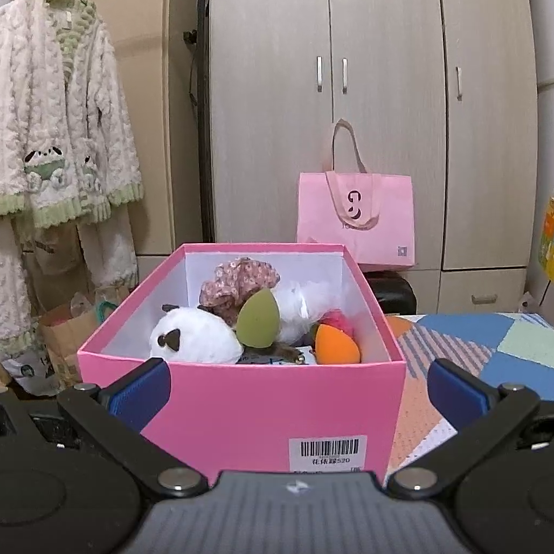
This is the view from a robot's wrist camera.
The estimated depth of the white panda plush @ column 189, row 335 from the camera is 35 centimetres.
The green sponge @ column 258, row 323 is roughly 4 centimetres across.
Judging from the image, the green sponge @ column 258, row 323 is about 6 centimetres long.
